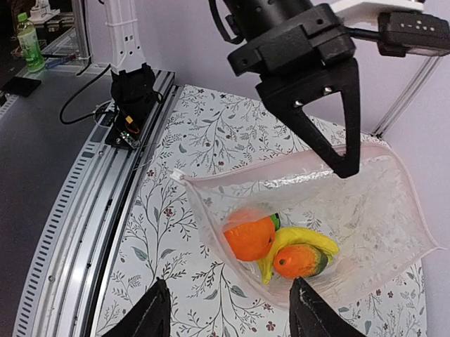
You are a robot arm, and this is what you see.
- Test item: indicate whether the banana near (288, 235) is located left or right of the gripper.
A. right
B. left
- A
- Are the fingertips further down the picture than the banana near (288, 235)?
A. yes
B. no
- A
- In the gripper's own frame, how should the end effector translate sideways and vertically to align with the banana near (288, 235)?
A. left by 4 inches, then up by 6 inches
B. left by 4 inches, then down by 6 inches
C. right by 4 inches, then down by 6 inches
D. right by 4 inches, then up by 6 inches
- C
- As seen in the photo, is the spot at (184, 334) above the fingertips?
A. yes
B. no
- B
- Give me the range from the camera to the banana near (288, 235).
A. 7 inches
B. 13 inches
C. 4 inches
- B
